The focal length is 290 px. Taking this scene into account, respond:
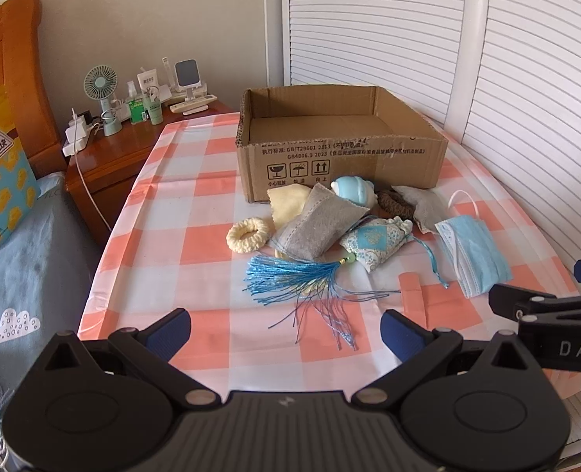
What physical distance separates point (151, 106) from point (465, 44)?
0.750m

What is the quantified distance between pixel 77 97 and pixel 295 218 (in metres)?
0.942

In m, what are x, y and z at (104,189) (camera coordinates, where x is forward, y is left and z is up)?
(0.590, 0.445, 0.114)

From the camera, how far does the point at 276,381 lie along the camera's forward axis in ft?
0.644

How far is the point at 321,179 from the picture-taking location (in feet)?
1.078

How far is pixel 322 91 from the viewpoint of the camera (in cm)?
48.3

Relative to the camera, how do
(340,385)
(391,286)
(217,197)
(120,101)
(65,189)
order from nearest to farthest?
(340,385), (391,286), (217,197), (65,189), (120,101)

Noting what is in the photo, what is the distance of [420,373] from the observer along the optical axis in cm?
6.6

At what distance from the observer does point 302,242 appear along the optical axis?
0.270 m

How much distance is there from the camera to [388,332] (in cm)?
12.6

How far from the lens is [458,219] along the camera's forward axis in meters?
0.265

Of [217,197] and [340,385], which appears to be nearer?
[340,385]

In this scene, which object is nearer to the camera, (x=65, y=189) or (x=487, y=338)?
(x=487, y=338)

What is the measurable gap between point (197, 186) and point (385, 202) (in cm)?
24.0

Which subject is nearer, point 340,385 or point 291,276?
point 340,385

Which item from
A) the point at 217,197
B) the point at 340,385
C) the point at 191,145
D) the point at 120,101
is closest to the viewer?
the point at 340,385

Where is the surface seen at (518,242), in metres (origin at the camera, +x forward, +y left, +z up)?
(0.283, -0.287, -0.006)

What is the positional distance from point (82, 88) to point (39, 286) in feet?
2.377

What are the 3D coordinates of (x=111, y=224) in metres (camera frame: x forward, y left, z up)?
(0.649, 0.462, 0.031)

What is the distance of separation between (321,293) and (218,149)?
0.311m

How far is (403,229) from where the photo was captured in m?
0.278

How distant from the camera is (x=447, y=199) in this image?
13.60 inches

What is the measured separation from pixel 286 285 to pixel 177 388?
0.199 meters
